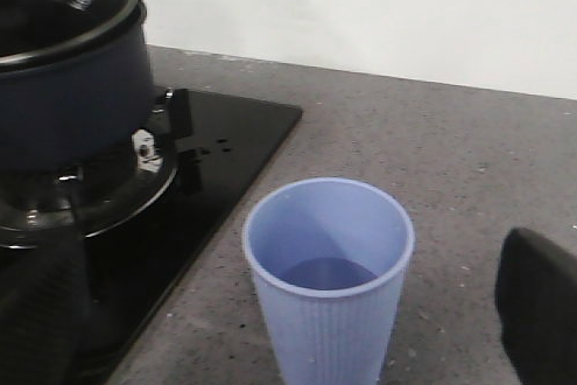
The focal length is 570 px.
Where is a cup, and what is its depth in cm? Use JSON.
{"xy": [328, 242], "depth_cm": 32.4}
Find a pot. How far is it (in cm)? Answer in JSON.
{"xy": [37, 81], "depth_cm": 36.4}
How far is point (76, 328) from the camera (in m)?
0.095
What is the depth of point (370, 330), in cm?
26.8
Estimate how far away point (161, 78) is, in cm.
65.6
